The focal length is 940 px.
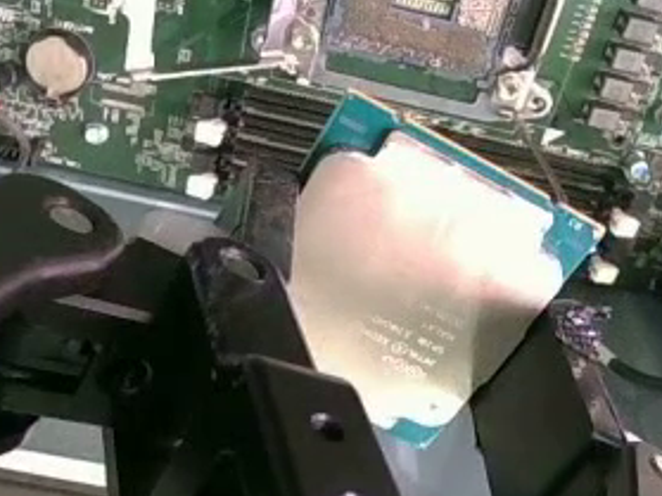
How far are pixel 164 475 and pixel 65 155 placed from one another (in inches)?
10.29

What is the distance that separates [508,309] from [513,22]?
0.18 metres

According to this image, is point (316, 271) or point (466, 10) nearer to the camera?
point (316, 271)

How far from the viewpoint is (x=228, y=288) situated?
0.353 feet

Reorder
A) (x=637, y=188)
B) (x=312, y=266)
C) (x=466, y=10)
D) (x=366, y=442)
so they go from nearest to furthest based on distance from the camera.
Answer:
1. (x=366, y=442)
2. (x=312, y=266)
3. (x=466, y=10)
4. (x=637, y=188)

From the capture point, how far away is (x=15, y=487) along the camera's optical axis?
0.717 feet

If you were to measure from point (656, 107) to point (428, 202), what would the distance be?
0.21 meters

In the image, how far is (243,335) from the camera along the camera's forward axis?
9.9 centimetres

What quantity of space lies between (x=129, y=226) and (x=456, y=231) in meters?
0.21

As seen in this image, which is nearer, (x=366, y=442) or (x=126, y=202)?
(x=366, y=442)

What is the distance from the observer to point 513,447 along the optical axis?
0.14 metres

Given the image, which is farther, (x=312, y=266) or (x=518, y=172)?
(x=518, y=172)

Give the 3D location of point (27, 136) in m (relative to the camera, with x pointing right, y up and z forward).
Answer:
(-0.105, 0.038, 0.331)

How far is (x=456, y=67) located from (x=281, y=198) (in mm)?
193

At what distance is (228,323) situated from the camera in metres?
0.10

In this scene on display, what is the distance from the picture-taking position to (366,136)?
136 millimetres

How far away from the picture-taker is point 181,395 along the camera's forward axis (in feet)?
0.34

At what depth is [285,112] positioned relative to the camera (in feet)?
1.07

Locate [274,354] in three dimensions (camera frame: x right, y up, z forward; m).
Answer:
(-0.006, -0.011, 0.098)

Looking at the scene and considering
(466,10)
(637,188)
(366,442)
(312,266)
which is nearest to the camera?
(366,442)

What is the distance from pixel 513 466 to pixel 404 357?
2.5 centimetres

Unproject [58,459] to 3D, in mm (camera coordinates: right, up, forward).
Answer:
(-63, -49, 215)

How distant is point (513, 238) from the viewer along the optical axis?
0.459ft
